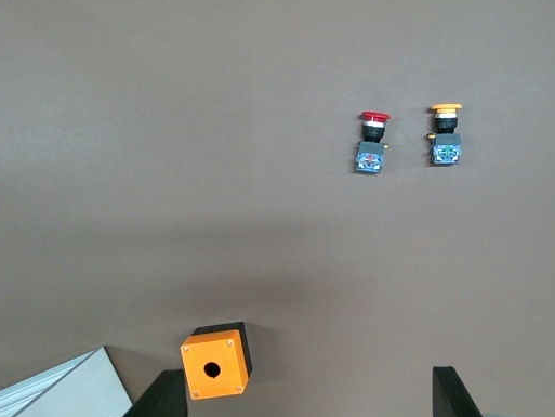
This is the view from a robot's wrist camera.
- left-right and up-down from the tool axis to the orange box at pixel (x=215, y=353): Left by 14.4 centimetres / down by 15.5 centimetres.
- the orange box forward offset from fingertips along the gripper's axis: 36.9 centimetres.
